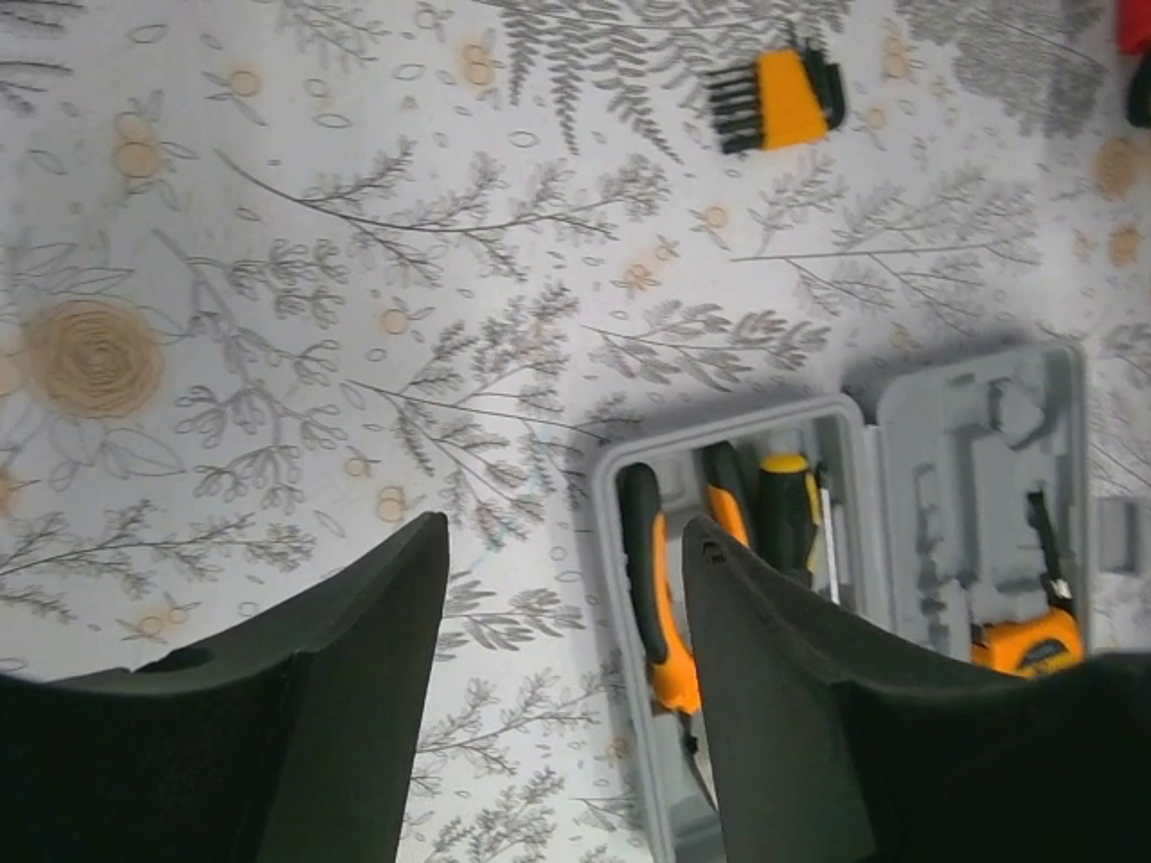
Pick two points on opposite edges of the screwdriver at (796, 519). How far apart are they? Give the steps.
Actual size ≈ 2.5 cm
Opposite edges: (756, 515), (819, 522)
Size in the image = √((819 - 756)² + (522 - 515)²) = 63 px
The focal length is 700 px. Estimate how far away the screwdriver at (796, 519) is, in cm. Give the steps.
Depth = focal length × actual size / size in the image = 700 × 2.5 / 63 = 27.8 cm
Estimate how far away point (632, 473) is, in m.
0.269
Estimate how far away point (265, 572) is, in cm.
25.1
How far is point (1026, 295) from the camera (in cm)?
34.0
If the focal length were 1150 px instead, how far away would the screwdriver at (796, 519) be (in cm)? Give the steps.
Depth = focal length × actual size / size in the image = 1150 × 2.5 / 63 = 45.6 cm
